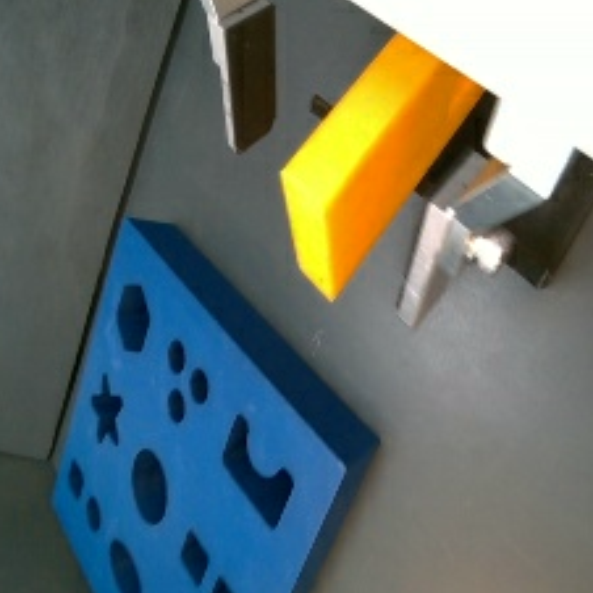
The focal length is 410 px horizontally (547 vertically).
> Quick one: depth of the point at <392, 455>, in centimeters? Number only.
25.9
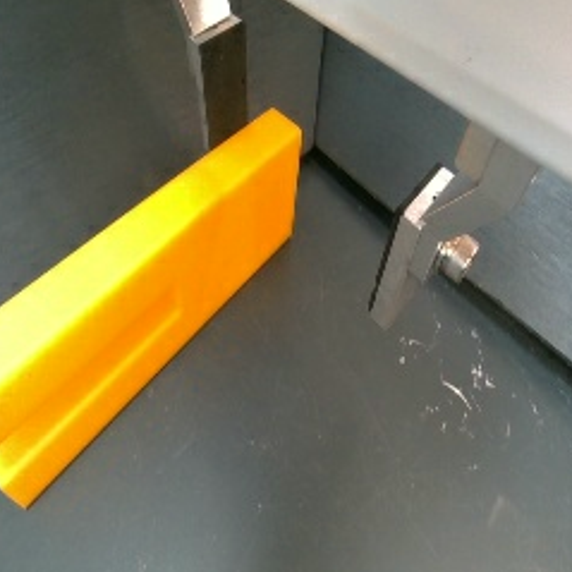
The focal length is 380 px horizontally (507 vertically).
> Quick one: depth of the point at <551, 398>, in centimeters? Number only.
17.3
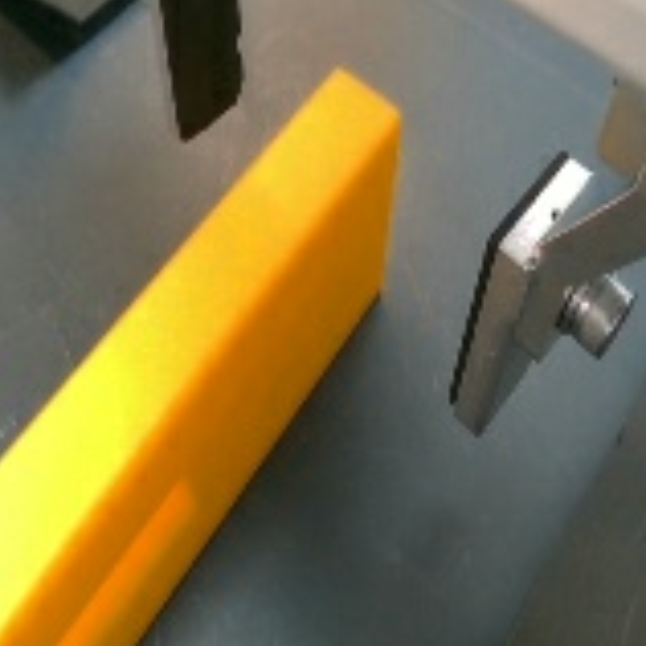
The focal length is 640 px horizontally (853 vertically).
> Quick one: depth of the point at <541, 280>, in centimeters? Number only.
10.9
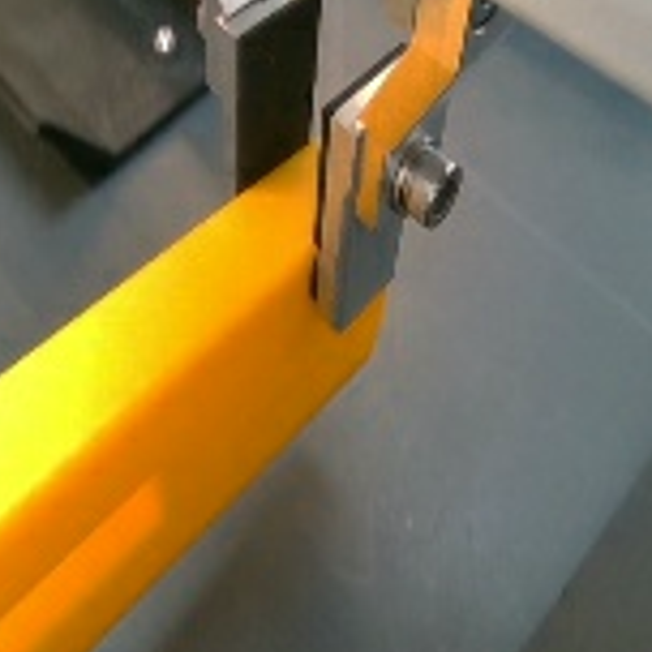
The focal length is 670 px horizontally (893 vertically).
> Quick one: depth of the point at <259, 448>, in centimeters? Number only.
17.4
